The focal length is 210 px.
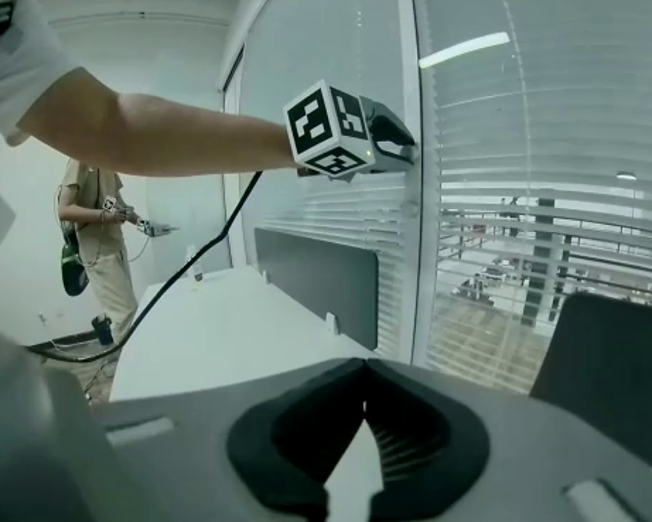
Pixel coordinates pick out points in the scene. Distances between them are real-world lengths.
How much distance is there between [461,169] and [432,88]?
0.522 ft

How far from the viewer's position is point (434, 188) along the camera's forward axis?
309mm

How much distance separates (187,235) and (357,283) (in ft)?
7.05

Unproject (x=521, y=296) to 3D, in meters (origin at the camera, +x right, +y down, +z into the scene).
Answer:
(0.268, 0.053, 0.221)

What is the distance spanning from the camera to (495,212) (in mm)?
237

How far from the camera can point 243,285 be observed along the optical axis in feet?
3.16

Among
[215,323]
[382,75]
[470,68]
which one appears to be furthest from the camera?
[215,323]

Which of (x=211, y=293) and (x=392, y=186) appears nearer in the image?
(x=392, y=186)

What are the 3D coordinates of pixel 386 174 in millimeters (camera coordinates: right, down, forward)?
(114, -167, 380)

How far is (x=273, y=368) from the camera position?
449mm

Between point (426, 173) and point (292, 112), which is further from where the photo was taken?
point (426, 173)

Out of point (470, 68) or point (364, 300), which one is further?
point (364, 300)

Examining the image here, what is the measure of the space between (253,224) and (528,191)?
1134 millimetres

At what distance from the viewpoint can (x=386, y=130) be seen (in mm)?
286

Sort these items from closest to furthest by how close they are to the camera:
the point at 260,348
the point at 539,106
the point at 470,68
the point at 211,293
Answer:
the point at 539,106, the point at 470,68, the point at 260,348, the point at 211,293

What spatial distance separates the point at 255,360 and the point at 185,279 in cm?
86.8

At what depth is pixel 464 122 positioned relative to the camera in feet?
0.80

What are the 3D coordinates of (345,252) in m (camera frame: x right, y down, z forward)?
(0.043, -0.019, 0.472)

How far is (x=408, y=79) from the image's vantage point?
0.935 feet

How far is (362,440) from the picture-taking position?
26.7 cm

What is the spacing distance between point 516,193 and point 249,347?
63.5 centimetres

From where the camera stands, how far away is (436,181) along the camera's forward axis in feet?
1.00

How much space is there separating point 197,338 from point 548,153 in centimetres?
84.0
